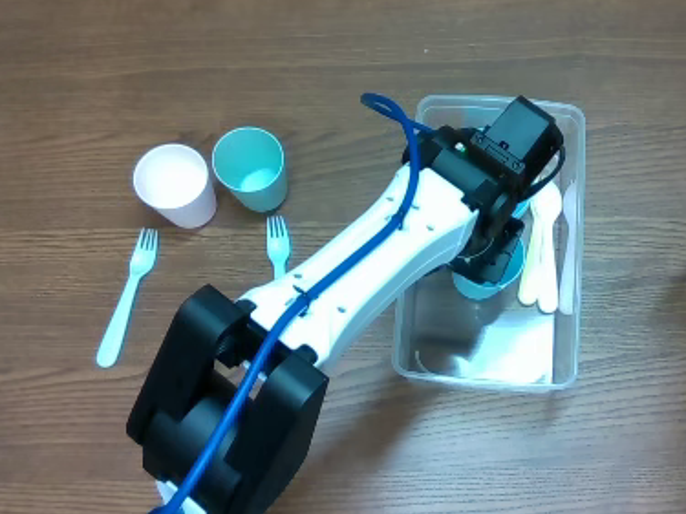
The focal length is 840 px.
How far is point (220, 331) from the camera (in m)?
0.454
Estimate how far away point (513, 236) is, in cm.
77.0
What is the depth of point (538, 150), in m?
0.680
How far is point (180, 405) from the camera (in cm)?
47.2
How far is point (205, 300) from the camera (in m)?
0.463
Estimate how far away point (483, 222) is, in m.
0.604
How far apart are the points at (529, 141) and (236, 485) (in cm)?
34.0
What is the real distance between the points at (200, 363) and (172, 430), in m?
0.053
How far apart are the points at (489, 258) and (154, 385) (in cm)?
36.2
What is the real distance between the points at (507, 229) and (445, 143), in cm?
19.3
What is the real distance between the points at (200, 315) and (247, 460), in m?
0.084
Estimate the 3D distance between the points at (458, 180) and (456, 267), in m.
0.198
